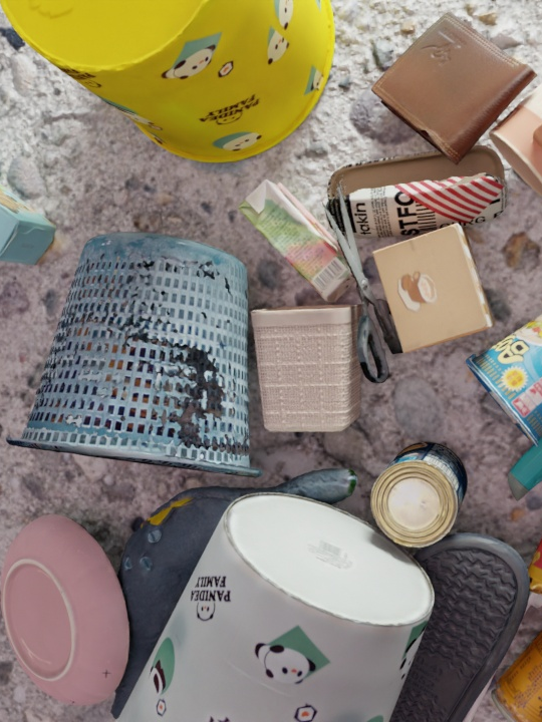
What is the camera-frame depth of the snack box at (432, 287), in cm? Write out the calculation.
Edge pixels: (415, 236), (449, 340)
Real size across the view ~ 9.7 cm
Size in pixels = sqrt((449 - 415)**2 + (340 - 236)**2) = 109 px
Focal length ~ 920 px
Depth = focal length * real size / size in pixels = 920 * 9.7 / 109 = 81.9 cm
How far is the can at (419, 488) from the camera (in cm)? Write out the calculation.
Edge pixels: (418, 442), (418, 548)
Real size across the view ~ 9.5 cm
Size in pixels = 548 - 442 = 106 px
Depth = focal length * real size / size in pixels = 920 * 9.5 / 106 = 82.5 cm
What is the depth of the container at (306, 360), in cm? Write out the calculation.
Edge pixels: (306, 307), (306, 432)
Real size across the view ~ 11.6 cm
Size in pixels = 432 - 307 = 125 px
Depth = focal length * real size / size in pixels = 920 * 11.6 / 125 = 85.4 cm
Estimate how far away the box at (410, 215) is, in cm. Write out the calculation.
Edge pixels: (326, 207), (505, 181)
Real size across the view ~ 16.5 cm
Size in pixels = sqrt((505 - 326)**2 + (207 - 181)**2) = 181 px
Depth = focal length * real size / size in pixels = 920 * 16.5 / 181 = 83.9 cm
